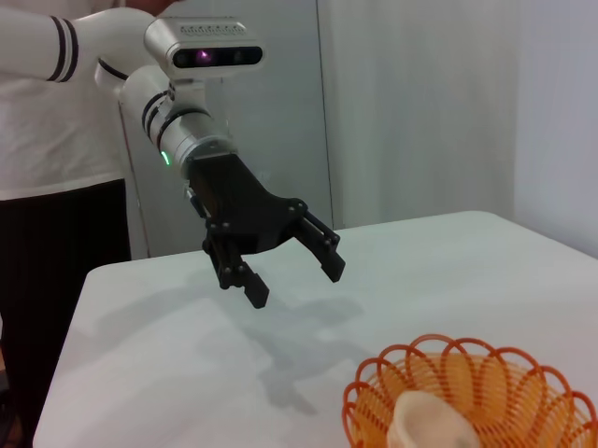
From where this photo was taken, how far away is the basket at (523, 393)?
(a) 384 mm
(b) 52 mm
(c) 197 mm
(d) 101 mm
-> a
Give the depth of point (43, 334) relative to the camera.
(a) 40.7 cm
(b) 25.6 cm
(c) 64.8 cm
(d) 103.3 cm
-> d
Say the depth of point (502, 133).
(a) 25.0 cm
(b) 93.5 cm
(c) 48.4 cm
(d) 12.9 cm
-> b
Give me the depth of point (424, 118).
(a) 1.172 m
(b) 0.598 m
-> a
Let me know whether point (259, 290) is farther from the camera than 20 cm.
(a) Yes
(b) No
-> a
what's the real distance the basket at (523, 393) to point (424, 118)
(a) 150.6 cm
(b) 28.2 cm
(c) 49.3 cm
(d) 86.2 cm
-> d
